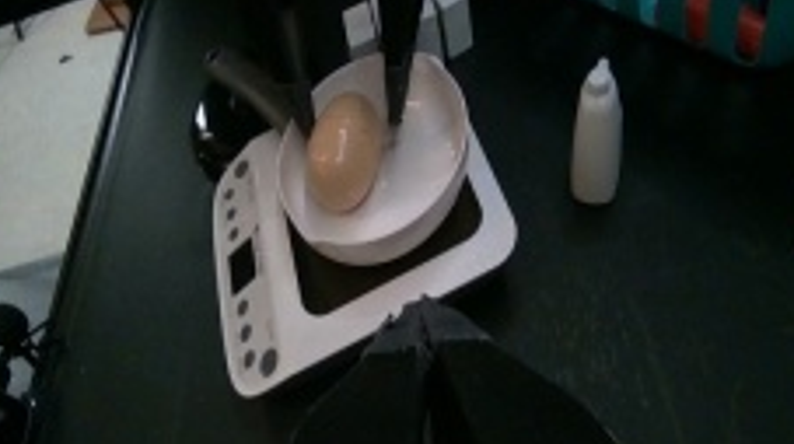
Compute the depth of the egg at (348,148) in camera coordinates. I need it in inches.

Somewhere near 11.9 inches.

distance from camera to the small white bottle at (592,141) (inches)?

I'd say 11.9 inches.

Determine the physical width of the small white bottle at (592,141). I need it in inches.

1.0 inches wide.

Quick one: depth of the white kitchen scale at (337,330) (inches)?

11.6 inches from the camera.

